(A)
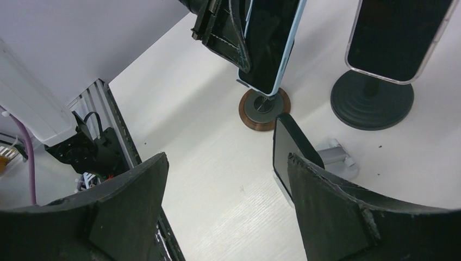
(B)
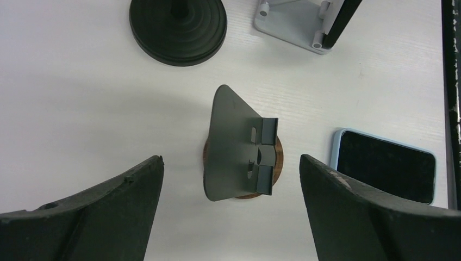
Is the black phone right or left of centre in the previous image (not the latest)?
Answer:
right
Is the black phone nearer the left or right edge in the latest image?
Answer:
right
